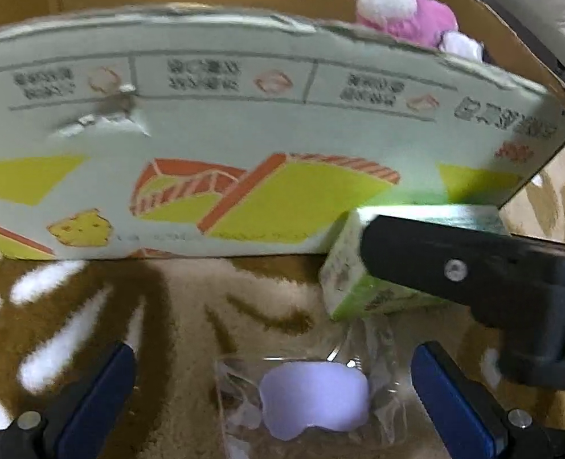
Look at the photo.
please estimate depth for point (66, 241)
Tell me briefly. Approximately 12.2 cm.
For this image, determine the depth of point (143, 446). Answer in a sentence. Point (143, 446) sits about 10.8 cm away.
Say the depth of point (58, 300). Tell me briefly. Roughly 12.9 cm from the viewpoint.
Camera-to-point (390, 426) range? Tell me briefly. Depth: 12.9 cm.
